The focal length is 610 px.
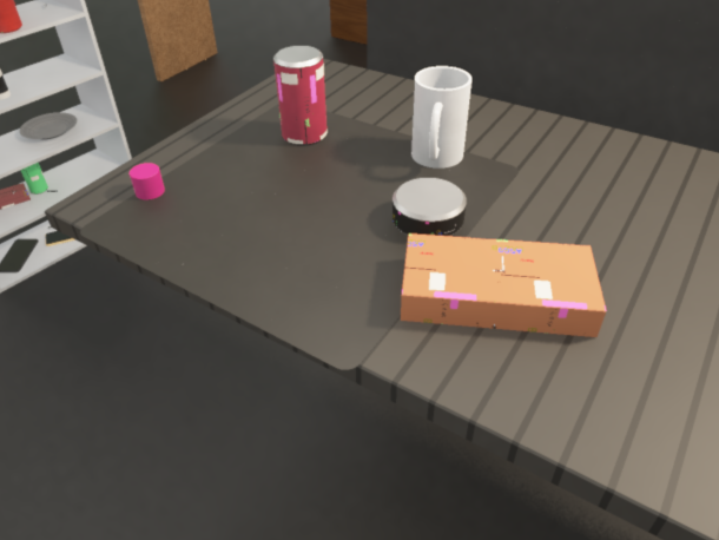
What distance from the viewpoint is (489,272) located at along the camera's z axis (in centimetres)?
60.3

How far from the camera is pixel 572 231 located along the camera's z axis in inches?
27.90

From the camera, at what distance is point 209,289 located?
644 mm

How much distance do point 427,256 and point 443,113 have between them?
0.232 m

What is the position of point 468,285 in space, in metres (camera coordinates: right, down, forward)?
(0.105, 0.015, 0.590)

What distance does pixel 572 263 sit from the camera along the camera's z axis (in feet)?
2.007

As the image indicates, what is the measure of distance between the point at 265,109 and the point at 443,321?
0.522m

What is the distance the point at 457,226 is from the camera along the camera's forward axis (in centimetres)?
70.0

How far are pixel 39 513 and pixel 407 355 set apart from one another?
1081 mm

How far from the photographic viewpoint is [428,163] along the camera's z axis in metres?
0.814

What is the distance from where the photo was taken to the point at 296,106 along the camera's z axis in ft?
2.695

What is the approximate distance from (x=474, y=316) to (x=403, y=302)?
2.72 inches

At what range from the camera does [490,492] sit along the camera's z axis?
4.229ft

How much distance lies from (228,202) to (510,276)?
367 millimetres

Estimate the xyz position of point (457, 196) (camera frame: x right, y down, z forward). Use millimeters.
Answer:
(114, -85, 704)

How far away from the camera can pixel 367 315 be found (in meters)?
0.612

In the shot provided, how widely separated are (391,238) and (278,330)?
0.185 metres

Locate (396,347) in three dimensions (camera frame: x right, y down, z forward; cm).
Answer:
(3.5, 7.3, 58.1)
